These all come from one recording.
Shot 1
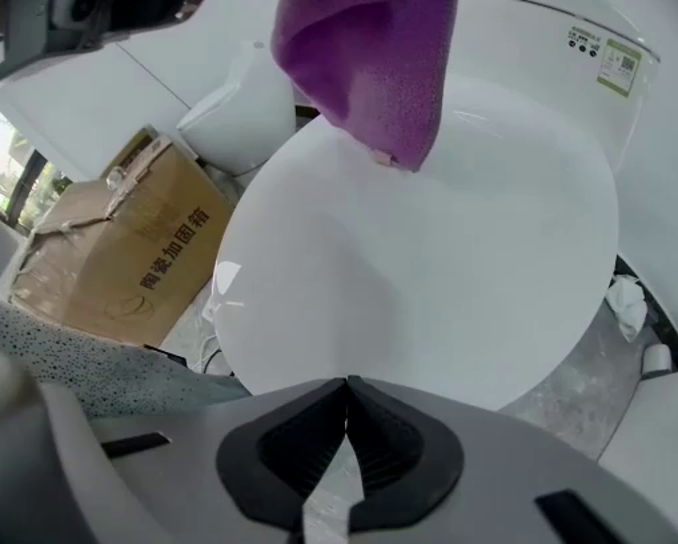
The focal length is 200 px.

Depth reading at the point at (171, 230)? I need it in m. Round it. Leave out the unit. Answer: 0.55
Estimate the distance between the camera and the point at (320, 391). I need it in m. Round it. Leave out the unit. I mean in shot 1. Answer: 0.09
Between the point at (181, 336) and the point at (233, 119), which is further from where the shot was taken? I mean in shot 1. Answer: point at (233, 119)
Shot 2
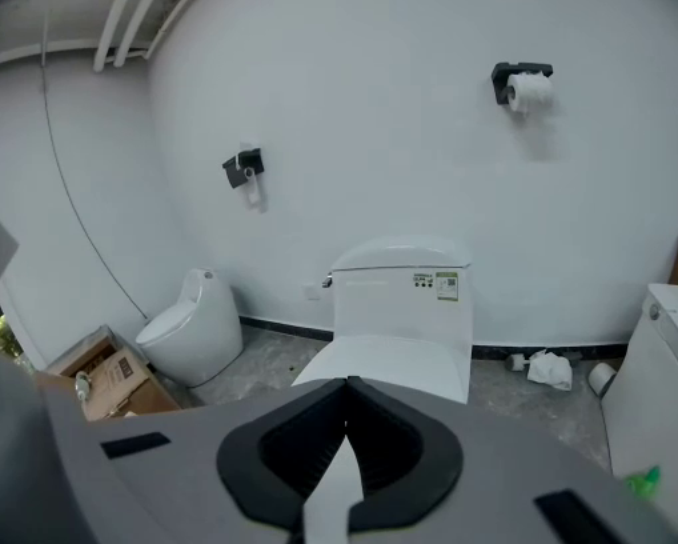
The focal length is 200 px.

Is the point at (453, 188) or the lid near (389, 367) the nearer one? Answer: lid near (389, 367)
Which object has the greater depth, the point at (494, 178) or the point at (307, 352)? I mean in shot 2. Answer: point at (307, 352)
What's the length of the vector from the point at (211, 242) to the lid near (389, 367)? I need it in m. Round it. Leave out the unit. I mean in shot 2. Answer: 1.45
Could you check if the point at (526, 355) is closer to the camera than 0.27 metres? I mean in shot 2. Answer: No
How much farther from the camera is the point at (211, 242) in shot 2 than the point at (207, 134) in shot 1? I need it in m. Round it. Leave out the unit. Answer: 0.54
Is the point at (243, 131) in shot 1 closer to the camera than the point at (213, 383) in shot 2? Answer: Yes
